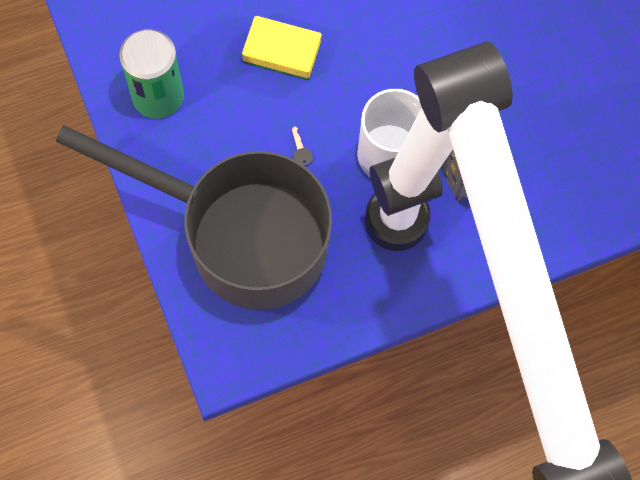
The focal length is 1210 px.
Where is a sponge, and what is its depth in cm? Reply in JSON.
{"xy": [281, 48], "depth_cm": 153.9}
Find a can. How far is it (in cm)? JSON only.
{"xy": [152, 73], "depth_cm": 141.9}
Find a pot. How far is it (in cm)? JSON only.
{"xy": [241, 221], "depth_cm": 148.8}
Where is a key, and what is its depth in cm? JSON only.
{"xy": [301, 151], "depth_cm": 151.9}
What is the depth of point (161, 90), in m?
1.458
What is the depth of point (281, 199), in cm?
149.8
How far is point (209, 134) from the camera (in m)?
1.528
